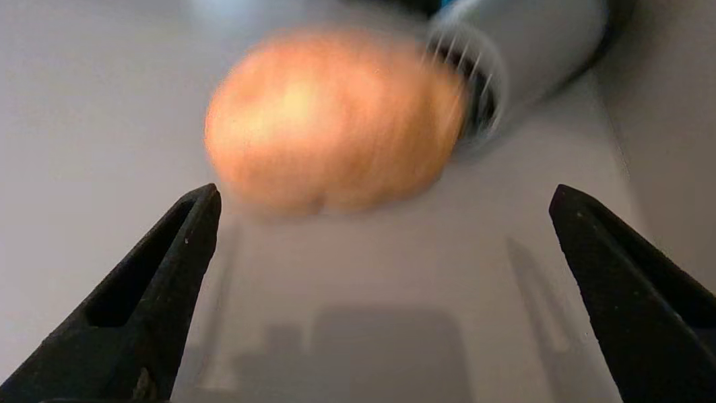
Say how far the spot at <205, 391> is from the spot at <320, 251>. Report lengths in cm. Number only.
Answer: 6.9
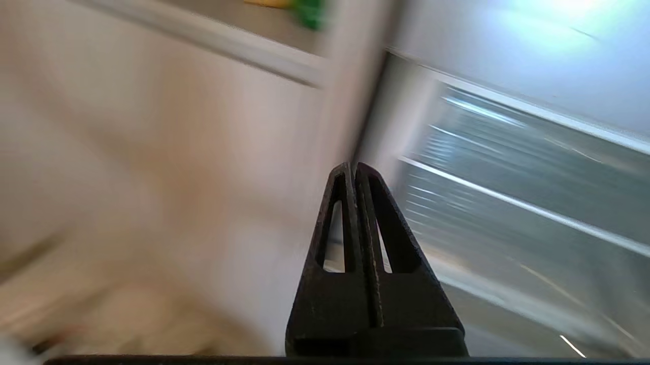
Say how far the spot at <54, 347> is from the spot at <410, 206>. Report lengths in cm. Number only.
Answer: 118.1
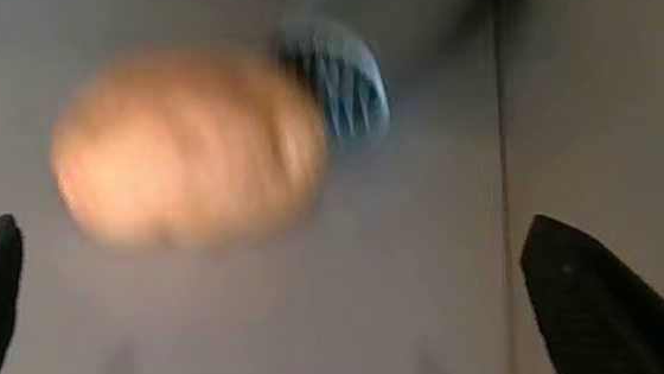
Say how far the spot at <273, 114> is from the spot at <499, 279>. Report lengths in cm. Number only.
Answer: 10.9
